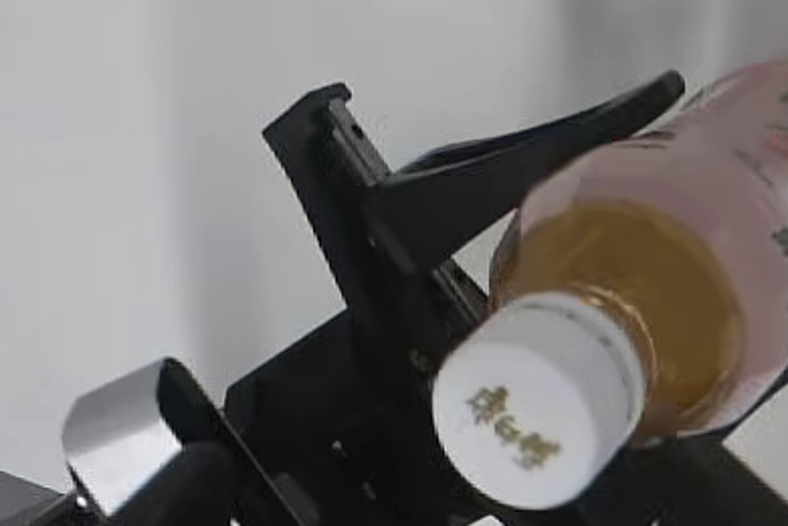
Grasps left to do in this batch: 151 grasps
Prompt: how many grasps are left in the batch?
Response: 151 grasps

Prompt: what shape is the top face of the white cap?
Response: The top face of the white cap is round.

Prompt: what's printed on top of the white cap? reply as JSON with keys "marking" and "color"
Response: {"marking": "characters", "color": "gold"}

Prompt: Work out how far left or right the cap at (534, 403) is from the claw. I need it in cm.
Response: right 1 centimeter

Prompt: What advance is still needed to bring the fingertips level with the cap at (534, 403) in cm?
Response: approximately 1 centimeter

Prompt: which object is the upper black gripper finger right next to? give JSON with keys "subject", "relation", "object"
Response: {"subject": "upper black gripper finger", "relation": "next to", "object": "bottle"}

